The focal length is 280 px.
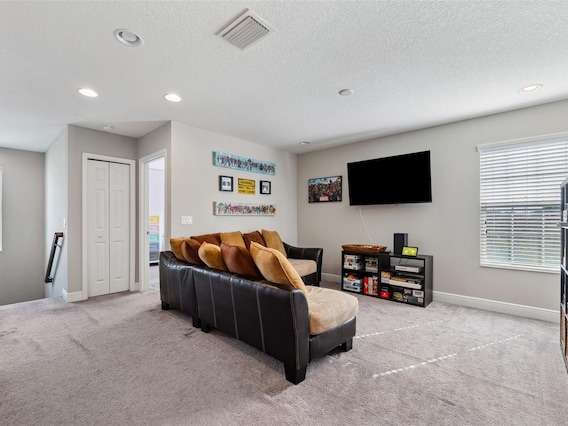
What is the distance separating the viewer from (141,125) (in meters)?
3.95

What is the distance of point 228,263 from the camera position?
2503 mm

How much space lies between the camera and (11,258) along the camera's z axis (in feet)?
16.6

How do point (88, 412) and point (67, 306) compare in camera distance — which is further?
point (67, 306)

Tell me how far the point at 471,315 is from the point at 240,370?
291cm

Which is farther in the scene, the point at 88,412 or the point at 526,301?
the point at 526,301

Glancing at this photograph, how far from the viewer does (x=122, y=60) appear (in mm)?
2296

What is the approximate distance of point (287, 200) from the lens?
5.66m

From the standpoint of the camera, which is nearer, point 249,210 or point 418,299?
point 418,299

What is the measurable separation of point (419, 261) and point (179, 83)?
385 centimetres

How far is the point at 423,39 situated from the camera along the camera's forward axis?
214cm

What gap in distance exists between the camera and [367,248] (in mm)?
4378

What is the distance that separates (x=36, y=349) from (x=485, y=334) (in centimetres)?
424

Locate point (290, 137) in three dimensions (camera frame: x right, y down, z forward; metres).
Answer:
(0.10, -1.25, 4.65)

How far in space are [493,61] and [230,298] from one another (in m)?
3.02

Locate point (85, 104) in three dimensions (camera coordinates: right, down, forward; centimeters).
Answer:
(-231, -126, 316)

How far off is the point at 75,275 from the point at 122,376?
260 cm

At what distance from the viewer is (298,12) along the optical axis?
1.82 m

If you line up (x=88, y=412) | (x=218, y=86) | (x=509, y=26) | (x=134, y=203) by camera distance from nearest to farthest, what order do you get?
(x=88, y=412) < (x=509, y=26) < (x=218, y=86) < (x=134, y=203)

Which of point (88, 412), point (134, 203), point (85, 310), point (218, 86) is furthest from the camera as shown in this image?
point (134, 203)

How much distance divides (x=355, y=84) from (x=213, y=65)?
1389 mm

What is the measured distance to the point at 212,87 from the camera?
2.86 m

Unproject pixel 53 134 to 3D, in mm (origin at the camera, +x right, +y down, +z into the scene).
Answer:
(-3657, -1244, 4288)
